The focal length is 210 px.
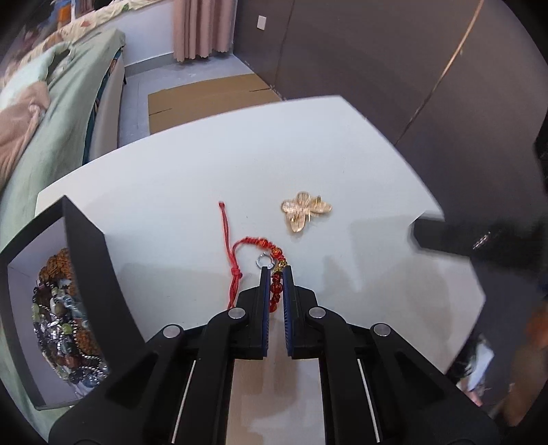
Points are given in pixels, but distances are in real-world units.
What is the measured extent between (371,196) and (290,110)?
14.4cm

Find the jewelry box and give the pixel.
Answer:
(85, 261)

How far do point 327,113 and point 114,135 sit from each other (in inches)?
29.52

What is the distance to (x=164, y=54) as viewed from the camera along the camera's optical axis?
1.01m

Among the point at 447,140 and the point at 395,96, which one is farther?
the point at 395,96

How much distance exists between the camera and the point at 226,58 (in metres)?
1.22

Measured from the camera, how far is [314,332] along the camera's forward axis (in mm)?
70

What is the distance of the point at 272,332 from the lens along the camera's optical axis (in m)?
0.13

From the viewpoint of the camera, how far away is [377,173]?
21.2 centimetres

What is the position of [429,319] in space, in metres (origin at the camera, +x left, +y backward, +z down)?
(-0.150, -0.145, 0.096)

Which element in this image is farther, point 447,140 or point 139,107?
point 139,107

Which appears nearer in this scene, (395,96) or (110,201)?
(110,201)

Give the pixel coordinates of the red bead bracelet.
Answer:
(276, 287)

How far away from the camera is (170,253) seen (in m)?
0.14

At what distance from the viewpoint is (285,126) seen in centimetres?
22.1

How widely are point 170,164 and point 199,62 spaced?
1535 millimetres

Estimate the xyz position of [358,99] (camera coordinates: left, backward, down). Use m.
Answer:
(-0.293, -0.609, -0.421)

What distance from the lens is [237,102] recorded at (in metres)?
0.94

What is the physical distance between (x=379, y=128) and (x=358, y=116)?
0.43 m
